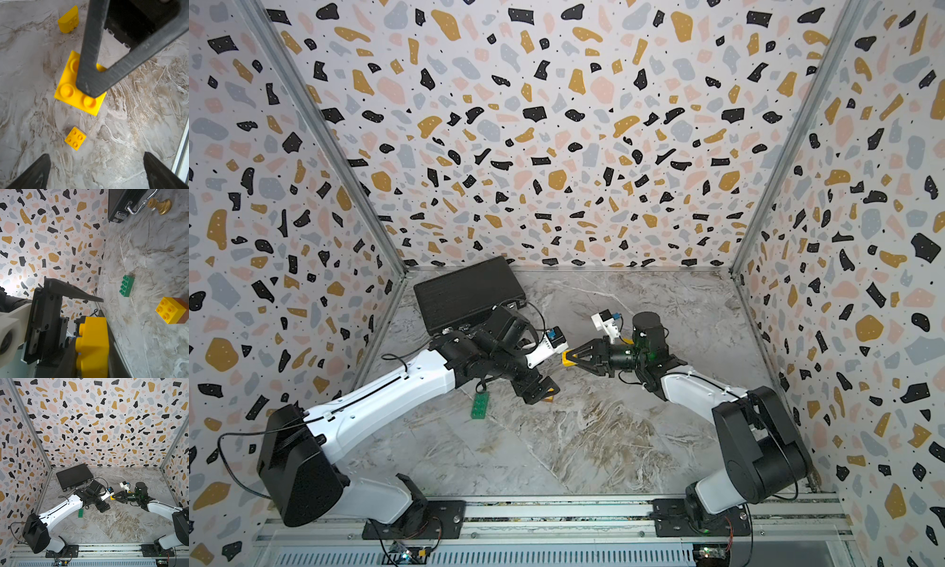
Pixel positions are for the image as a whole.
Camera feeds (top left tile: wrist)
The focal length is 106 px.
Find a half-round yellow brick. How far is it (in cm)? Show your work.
Pixel: (68, 20)
Endpoints: (60, 29), (78, 13)
Apparent span = √((78 - 60)² + (29 - 13)²) = 24 px
True span ≈ 6.0 cm
Depth = focal length × true span / apparent span = 106 × 6.0 / 24 = 26.5 cm
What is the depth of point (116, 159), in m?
0.250
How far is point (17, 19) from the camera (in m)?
0.289
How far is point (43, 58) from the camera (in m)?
0.276
